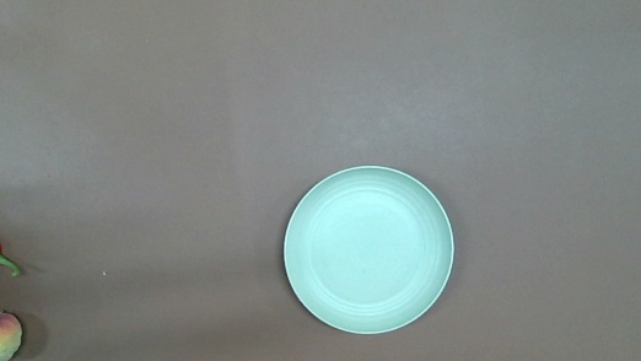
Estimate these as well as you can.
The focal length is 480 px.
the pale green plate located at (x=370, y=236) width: 0.222 meters
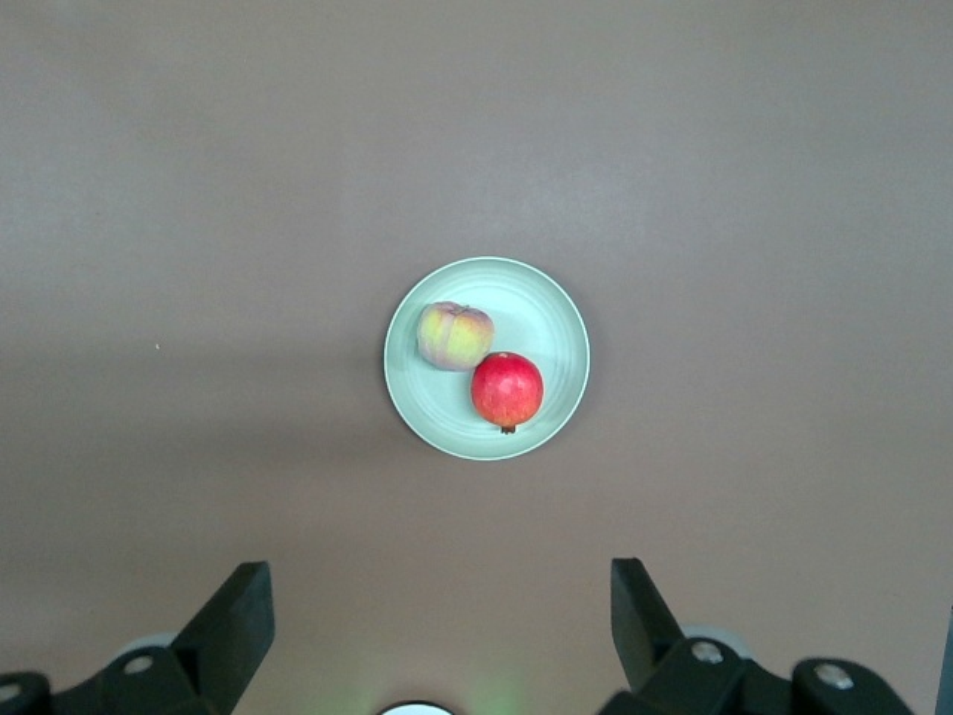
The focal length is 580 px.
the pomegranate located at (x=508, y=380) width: 0.076 meters
